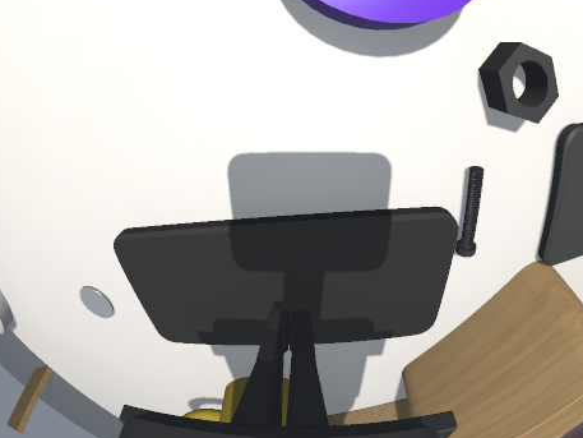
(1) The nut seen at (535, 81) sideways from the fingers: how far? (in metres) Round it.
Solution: Roughly 0.09 metres to the right.
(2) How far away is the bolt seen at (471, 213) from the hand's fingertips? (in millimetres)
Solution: About 83 millimetres.
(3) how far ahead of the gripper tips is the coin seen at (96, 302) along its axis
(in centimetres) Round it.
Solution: 2 centimetres.
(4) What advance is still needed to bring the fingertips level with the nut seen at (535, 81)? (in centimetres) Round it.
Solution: That'd be 1 centimetre.
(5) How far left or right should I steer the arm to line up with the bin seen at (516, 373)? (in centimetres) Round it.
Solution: Probably 10 centimetres to the right.
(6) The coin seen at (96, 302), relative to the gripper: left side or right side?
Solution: Left, that's it.
